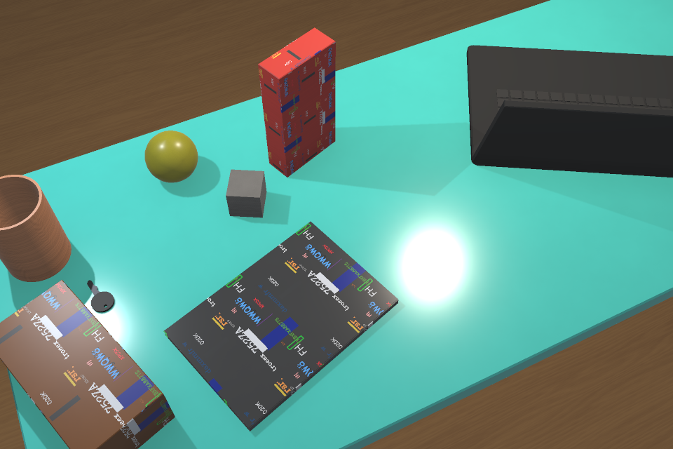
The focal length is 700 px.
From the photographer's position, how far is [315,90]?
853 mm

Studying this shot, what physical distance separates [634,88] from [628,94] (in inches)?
0.70

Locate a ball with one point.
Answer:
(171, 156)

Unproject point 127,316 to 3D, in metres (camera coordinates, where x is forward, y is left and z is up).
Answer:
(0.808, 0.239, -0.106)

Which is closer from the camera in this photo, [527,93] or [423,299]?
[423,299]

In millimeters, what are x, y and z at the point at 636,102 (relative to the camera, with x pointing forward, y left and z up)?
(992, -423, 172)

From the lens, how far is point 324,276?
0.83 meters

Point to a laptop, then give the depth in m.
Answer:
(570, 124), 0.764 m

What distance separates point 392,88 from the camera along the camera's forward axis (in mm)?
1025

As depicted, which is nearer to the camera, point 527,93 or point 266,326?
point 266,326

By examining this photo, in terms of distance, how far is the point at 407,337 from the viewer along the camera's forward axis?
31.26 inches

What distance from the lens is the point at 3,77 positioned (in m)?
2.21

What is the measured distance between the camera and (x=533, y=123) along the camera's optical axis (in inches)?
30.34

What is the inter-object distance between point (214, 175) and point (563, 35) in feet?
1.92

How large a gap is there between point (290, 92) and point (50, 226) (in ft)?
1.02

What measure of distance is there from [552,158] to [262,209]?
14.63 inches

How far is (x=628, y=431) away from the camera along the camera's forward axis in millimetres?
1566

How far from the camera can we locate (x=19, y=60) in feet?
7.40

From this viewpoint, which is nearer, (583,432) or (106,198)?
(106,198)
